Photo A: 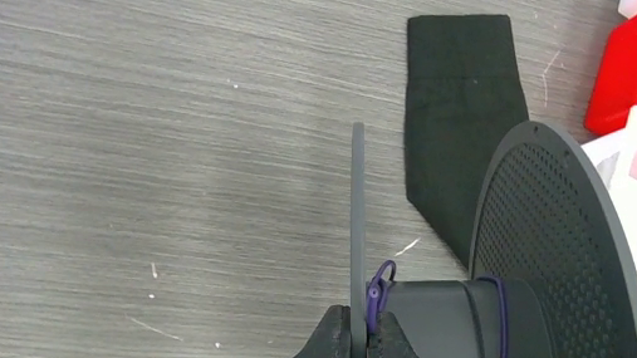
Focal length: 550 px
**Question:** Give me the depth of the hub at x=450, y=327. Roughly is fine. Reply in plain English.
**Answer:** The hub at x=450, y=327 sits about 18 cm away.

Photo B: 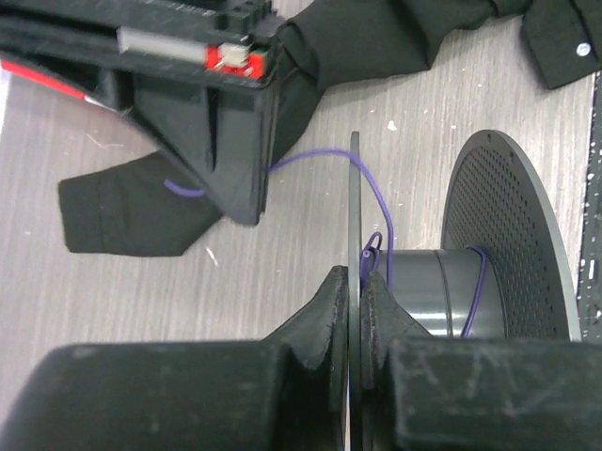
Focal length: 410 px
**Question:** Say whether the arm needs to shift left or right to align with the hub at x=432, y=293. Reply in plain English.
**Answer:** My answer: right.

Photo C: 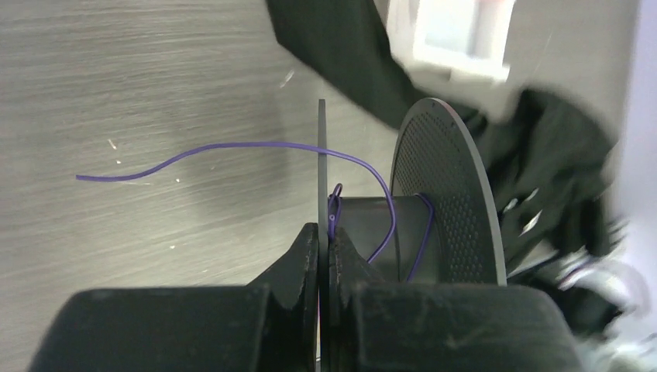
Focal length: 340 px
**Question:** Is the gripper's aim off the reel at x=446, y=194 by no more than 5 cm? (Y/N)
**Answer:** N

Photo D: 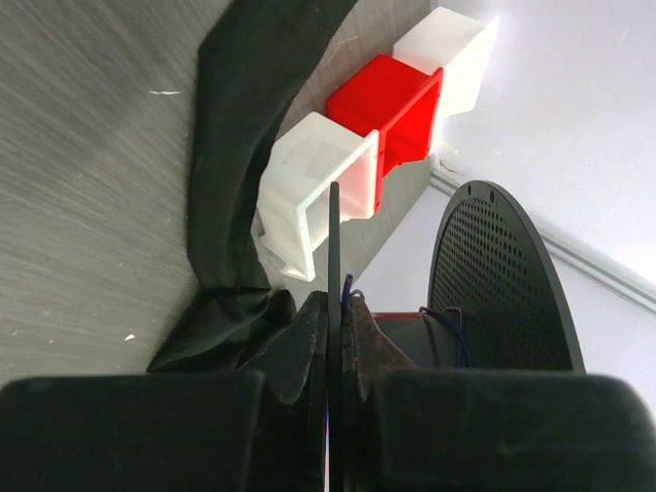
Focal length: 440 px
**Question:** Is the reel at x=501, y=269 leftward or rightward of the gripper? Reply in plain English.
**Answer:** That's right.

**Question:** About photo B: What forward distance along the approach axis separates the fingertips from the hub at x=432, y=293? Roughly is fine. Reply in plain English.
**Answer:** About 1 cm, forward only.

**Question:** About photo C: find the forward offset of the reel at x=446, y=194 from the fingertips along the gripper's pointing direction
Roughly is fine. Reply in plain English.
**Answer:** Roughly 2 cm.

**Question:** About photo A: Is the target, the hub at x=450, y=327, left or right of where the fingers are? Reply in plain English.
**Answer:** My answer: right.

